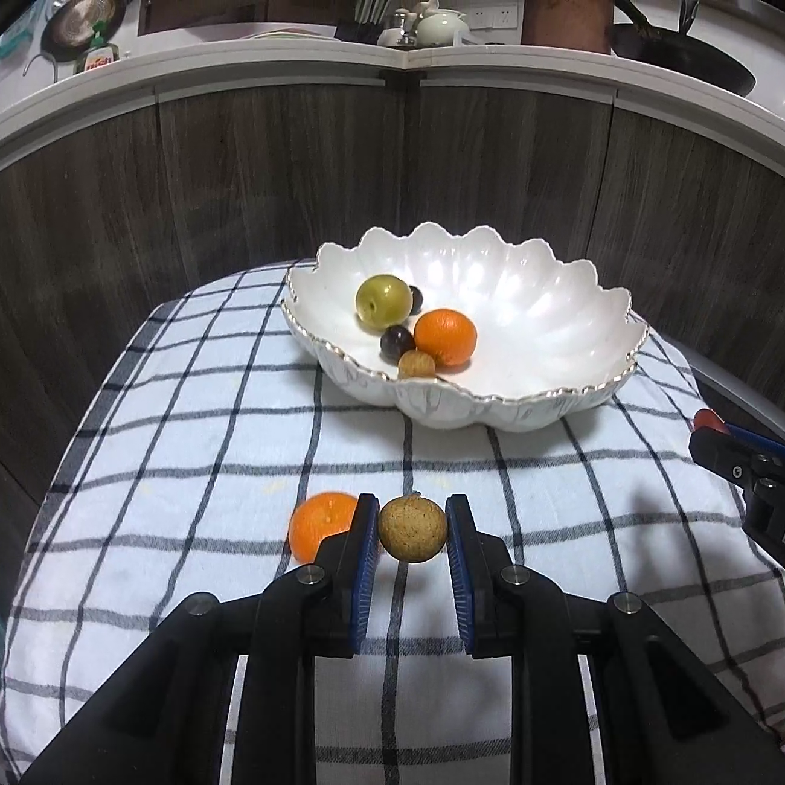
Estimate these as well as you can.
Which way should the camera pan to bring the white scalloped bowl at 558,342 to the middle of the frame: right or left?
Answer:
right
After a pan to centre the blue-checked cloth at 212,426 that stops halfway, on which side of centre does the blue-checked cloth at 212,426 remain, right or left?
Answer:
left
